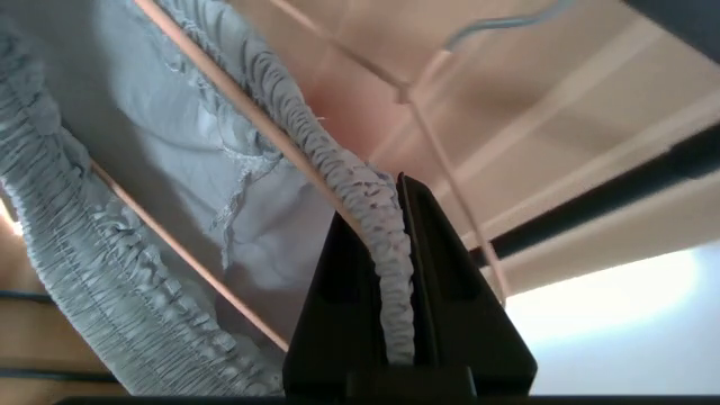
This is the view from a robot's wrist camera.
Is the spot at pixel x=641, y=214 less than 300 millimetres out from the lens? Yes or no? no
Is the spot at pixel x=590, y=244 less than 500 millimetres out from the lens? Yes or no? no
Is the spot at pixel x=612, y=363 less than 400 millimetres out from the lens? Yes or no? no
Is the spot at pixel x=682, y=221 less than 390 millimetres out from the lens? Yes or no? no
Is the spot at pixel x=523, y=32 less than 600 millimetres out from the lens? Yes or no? yes
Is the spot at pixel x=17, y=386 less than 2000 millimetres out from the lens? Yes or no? yes
